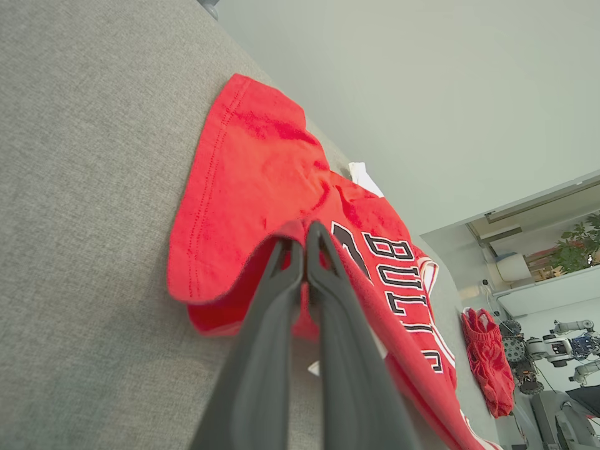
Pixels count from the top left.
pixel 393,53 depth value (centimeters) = 61.2
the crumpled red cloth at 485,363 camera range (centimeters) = 53.0
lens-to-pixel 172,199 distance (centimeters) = 17.6
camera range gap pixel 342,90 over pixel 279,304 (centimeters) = 60.4
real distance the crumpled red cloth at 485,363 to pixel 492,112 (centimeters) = 55.1
